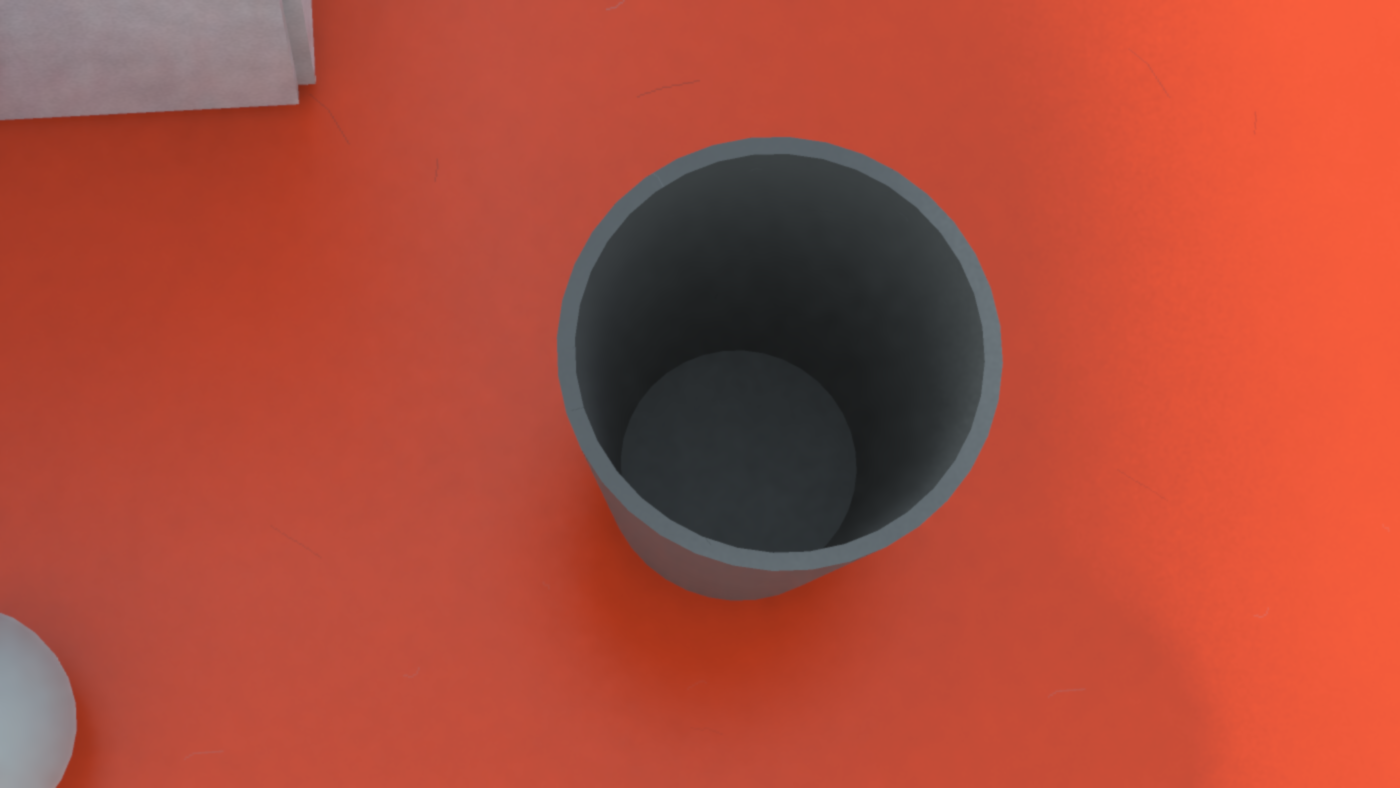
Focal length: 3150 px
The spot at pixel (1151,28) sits 64 centimeters from the camera.
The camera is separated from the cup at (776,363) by 61 centimeters.
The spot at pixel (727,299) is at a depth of 59 centimeters.
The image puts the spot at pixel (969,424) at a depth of 52 centimeters.
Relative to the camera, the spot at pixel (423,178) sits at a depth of 62 centimeters.
